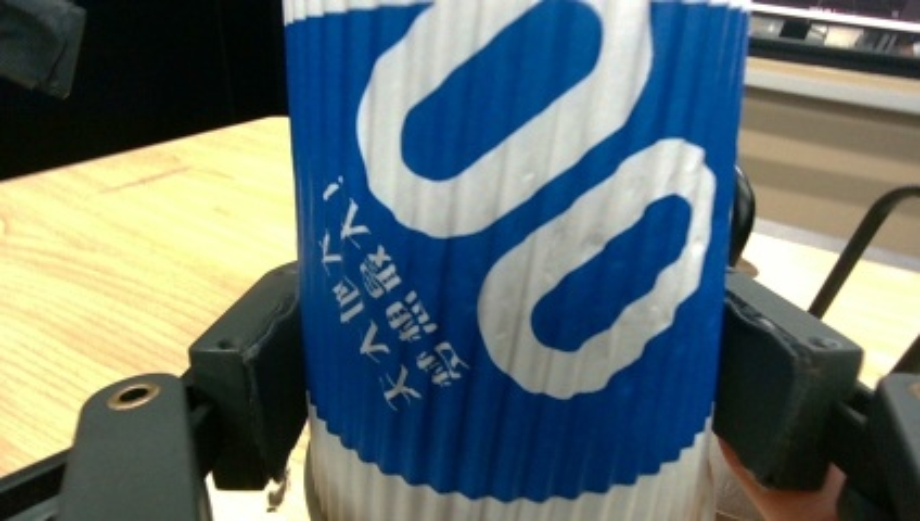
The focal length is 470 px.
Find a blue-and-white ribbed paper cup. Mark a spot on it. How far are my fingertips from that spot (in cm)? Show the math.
Where the fingertips would meet: pixel (495, 287), depth ≈ 11.2 cm
Blue-and-white ribbed paper cup: pixel (515, 124), depth ≈ 4.6 cm
Forward = object depth − fingertip depth = 4.6 − 11.2 = -6.6 cm
Right of the fingertips ≈ -0.3 cm
Down from the fingertips ≈ -2.0 cm
Total distance = √(forward² + right² + down²) = √((-6.6)² + (-0.3)² + (-2.0)²) = 6.9 cm
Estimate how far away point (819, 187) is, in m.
1.304
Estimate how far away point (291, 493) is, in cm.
17.8
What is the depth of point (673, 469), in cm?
6.1
